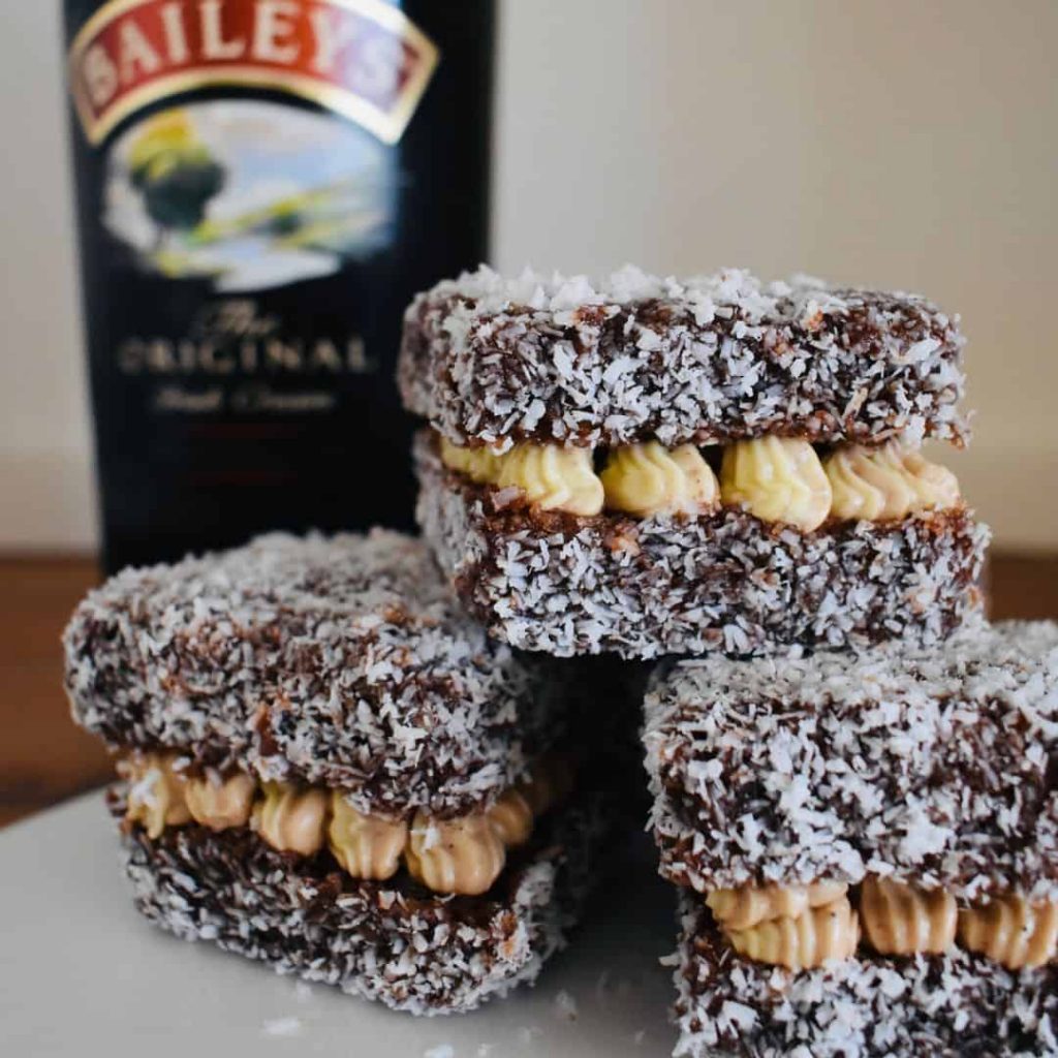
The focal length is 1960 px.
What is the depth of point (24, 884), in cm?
25.3
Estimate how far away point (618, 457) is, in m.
0.227
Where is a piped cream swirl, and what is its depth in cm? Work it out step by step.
Pixel: (887, 483)
Edges: (828, 477), (958, 488)
Apparent span = sqrt((958 - 828)**2 + (488 - 477)**2) = 130 px
True span ~ 1.5 cm
Distance from the camera = focal length * true span / apparent span = 1960 * 1.5 / 130 = 22.6 cm
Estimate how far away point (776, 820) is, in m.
0.204
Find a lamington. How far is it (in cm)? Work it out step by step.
Pixel: (690, 463)
Edges: (406, 407), (982, 526)
Apparent span = sqrt((982 - 406)**2 + (526 - 407)**2) = 588 px
True span ~ 6.7 cm
Distance from the camera = focal length * true span / apparent span = 1960 * 6.7 / 588 = 22.3 cm
